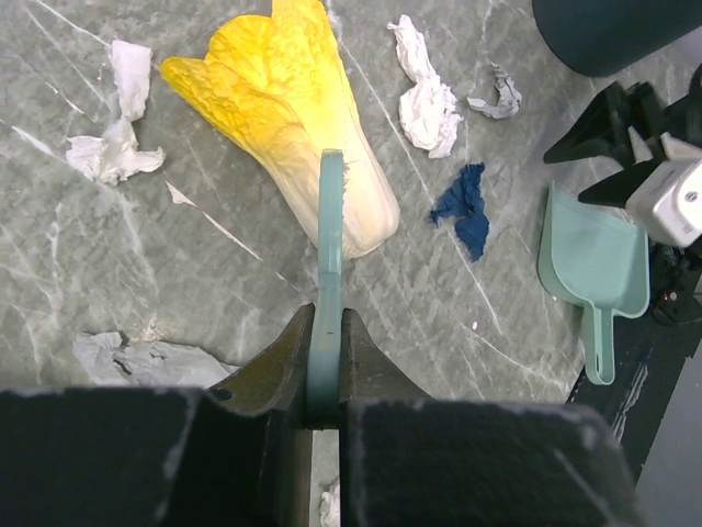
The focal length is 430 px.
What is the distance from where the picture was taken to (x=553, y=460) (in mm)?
32

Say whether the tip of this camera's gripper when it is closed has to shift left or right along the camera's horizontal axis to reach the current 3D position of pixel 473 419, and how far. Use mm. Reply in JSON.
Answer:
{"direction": "right", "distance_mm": 16}

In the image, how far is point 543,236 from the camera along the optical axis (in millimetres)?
458

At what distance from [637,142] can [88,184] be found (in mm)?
434

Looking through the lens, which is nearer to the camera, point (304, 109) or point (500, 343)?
point (304, 109)

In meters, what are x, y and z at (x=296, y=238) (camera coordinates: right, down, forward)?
(-0.046, -0.024, 0.376)

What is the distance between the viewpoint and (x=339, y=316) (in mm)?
124

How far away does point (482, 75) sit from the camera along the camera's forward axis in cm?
46.9

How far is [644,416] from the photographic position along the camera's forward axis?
18.49 inches

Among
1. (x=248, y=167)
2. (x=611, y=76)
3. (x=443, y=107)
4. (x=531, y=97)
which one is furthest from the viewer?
(x=611, y=76)

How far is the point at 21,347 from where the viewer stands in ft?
0.99

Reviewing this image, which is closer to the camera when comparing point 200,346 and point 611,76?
point 200,346

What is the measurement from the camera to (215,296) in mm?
348

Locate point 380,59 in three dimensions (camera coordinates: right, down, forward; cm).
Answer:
(3.1, -20.7, 43.0)

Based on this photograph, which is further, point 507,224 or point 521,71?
point 521,71

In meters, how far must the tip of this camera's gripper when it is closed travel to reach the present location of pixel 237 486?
0.10

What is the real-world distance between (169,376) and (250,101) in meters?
0.21

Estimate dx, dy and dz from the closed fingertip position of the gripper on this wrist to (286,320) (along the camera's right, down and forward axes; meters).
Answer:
(-0.047, 0.028, 0.214)

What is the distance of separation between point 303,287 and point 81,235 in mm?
175

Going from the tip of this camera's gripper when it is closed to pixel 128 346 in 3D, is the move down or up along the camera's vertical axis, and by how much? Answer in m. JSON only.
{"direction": "down", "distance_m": 0.042}

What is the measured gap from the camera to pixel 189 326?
338 millimetres

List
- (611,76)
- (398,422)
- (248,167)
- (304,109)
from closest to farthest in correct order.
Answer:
(398,422)
(304,109)
(248,167)
(611,76)

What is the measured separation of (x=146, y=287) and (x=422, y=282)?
24.1cm

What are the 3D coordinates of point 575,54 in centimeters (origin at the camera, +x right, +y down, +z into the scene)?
(26.4, -24.8, 49.7)

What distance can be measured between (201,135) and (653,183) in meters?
0.34

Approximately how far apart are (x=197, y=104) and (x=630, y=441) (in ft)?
1.77

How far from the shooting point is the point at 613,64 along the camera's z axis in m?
0.50
